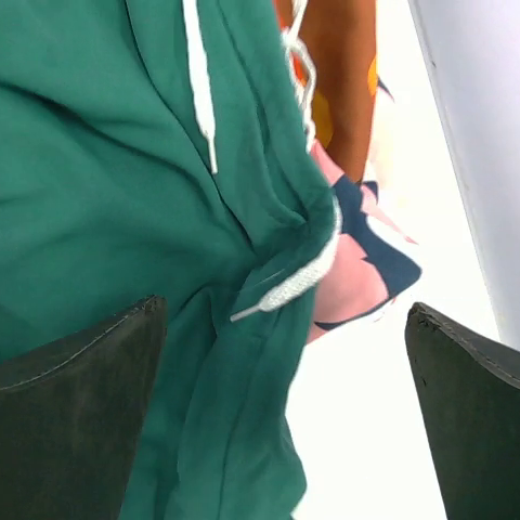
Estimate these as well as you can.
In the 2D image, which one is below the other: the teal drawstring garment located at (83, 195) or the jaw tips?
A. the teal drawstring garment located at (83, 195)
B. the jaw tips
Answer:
B.
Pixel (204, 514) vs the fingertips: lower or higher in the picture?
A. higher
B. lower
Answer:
B.
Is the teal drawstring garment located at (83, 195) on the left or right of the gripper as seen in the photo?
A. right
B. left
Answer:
B.
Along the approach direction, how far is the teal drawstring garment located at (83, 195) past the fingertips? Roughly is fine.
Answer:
3 centimeters
